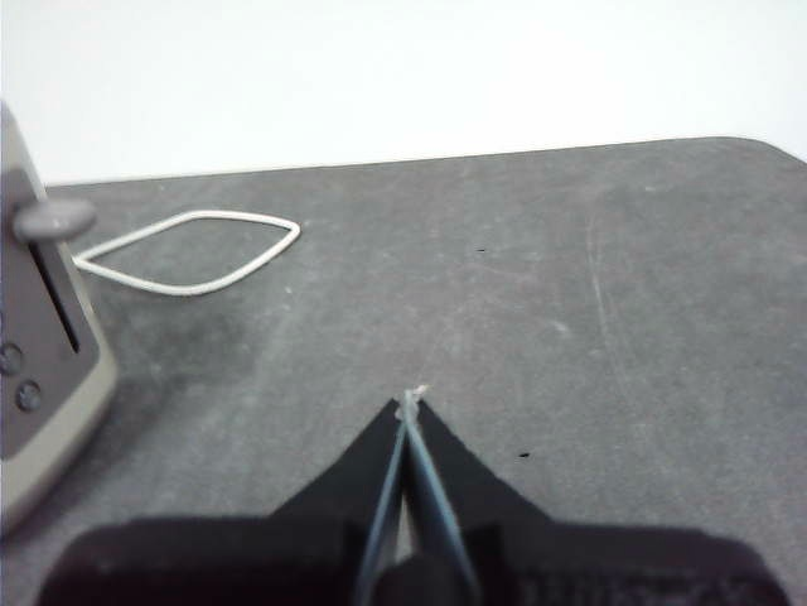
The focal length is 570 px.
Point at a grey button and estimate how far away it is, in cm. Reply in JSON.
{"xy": [9, 352], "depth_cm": 25.2}
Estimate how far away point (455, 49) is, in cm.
66.7
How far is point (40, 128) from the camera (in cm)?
71.3
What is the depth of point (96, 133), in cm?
71.8
